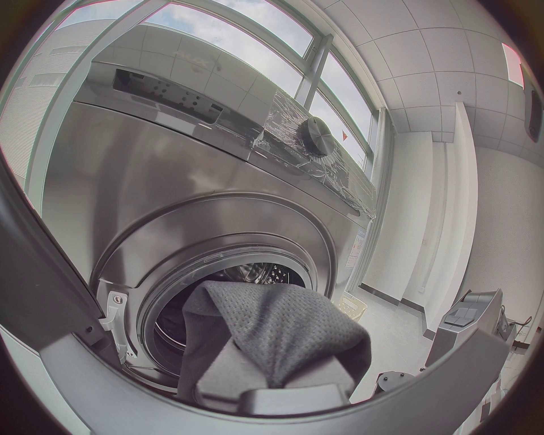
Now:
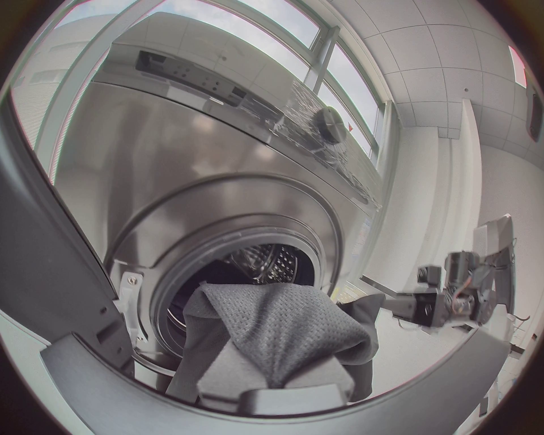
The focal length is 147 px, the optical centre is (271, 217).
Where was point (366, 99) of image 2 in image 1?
[360, 107]
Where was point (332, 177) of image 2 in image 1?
[321, 192]
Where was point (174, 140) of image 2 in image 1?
[149, 163]
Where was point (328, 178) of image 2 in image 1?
[316, 193]
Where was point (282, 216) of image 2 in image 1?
[266, 235]
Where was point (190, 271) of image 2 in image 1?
[172, 292]
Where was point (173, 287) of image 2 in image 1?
[157, 307]
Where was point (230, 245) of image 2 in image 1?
[211, 267]
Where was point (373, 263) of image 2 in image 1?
[371, 271]
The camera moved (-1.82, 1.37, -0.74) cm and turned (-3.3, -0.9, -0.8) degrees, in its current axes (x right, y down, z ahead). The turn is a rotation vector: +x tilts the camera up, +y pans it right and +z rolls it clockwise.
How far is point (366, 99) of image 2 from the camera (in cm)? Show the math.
Same point in image 1: (360, 107)
Lens distortion: too large to triangulate
Depth ≈ 147.1 cm
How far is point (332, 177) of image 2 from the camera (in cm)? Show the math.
Same point in image 1: (321, 192)
Lens distortion: small
With the camera's turn undone = (321, 192) rotated by (3.3, 0.9, 0.8) degrees = (325, 184)
Shift in x = 325 − 332 = -7 px, too small to triangulate
Depth ≈ 22.4 cm
